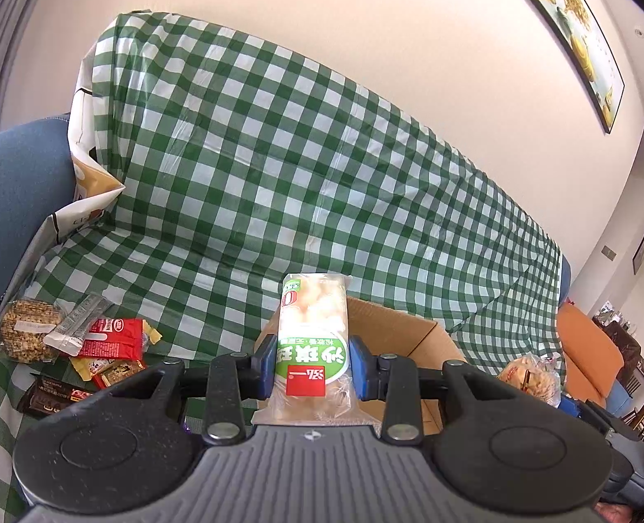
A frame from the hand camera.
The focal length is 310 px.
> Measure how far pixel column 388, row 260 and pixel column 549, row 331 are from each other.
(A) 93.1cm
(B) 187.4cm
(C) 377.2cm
A
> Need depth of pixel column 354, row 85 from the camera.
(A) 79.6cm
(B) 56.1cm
B
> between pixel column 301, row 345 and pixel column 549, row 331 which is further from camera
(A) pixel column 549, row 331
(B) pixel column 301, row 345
A
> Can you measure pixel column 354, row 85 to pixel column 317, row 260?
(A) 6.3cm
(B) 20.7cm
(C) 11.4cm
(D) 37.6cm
D
